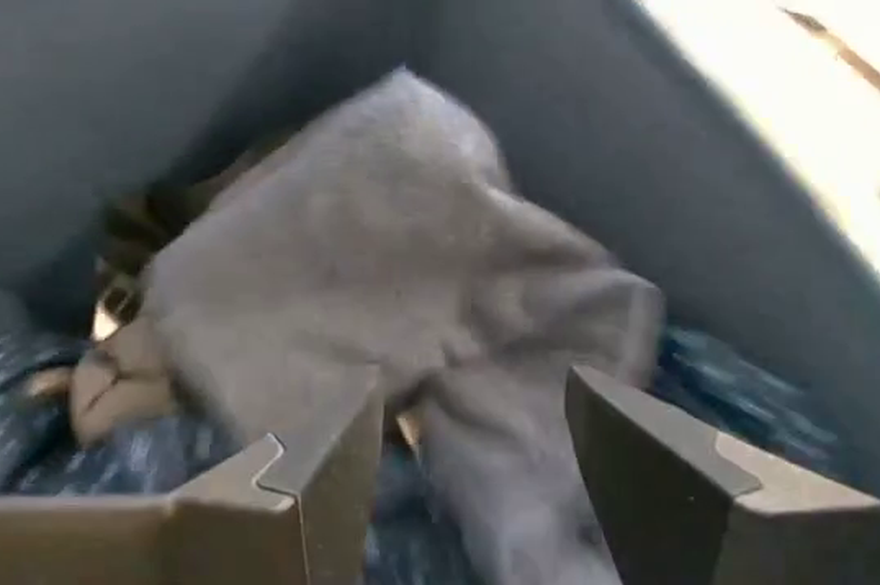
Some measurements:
Operator: Find the depth of the bin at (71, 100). In mm, please. Reply in plain English.
Robot: The depth at the bin is 199 mm.
Operator: Figure out if the end effector must move up or down in its own image frame to point at the bin. Reply in plain English.
Robot: In my own camera frame, to point at the bin I have to go up.
Operator: How far sideways must you move the gripper to be aligned with the bin? In mm, please. Reply in plain English.
Robot: To line the gripper up with the bin, it needs to move 146 mm to the left.
